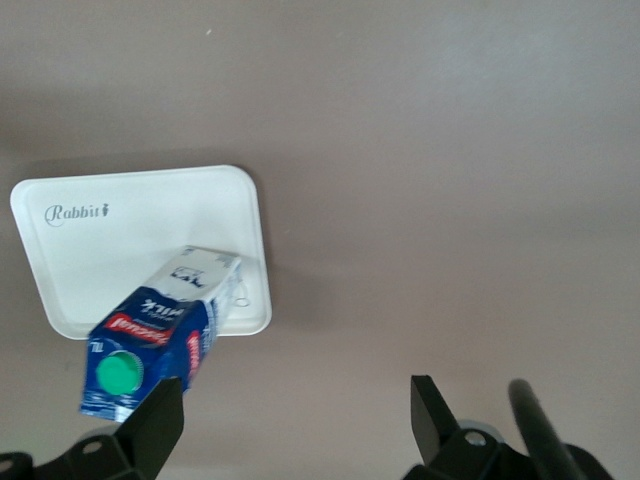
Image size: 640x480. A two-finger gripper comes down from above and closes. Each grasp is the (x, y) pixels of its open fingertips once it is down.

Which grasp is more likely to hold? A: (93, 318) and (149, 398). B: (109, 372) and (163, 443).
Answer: A

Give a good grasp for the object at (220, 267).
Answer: [[84, 333], [184, 373]]

